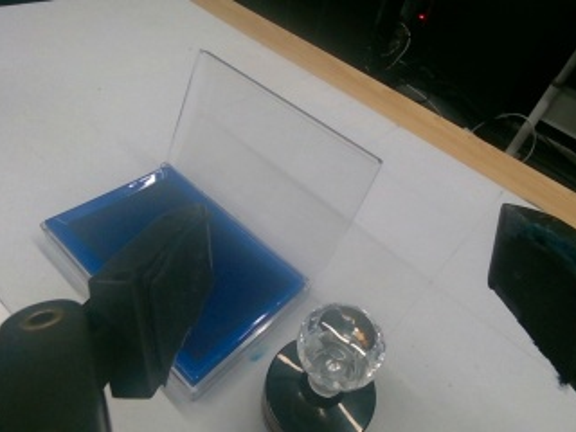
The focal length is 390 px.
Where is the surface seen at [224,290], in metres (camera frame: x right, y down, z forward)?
(-0.035, 0.041, 0.219)

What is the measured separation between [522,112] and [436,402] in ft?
5.25

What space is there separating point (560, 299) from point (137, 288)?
0.08 m

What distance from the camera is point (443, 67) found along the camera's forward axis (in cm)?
171.1

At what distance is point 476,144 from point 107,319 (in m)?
0.44

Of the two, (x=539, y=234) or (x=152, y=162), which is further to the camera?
(x=152, y=162)

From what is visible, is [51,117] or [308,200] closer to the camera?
[308,200]

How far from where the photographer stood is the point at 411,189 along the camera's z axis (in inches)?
12.75

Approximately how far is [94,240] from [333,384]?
0.16 metres

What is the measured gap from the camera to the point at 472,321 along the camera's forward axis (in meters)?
0.24

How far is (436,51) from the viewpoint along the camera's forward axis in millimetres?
1716

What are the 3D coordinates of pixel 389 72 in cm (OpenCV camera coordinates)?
(46.8, -65.5, 175.5)

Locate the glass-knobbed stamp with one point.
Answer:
(326, 373)

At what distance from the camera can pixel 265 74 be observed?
1.380 ft

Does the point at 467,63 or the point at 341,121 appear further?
the point at 467,63

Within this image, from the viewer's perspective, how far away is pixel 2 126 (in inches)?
12.10

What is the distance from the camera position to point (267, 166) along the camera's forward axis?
0.24m

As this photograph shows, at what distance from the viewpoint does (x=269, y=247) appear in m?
0.24
